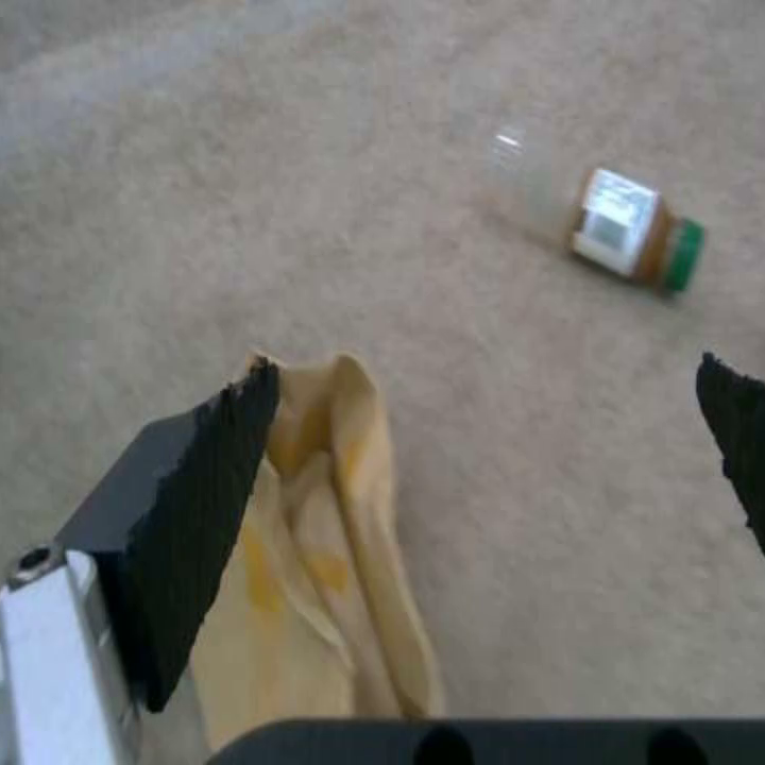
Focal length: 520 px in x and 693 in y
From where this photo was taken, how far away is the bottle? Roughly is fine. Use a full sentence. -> Looking through the camera, the bottle is about 38 centimetres away.
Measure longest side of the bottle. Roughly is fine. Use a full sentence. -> Physically, the bottle is about 19 centimetres in length.
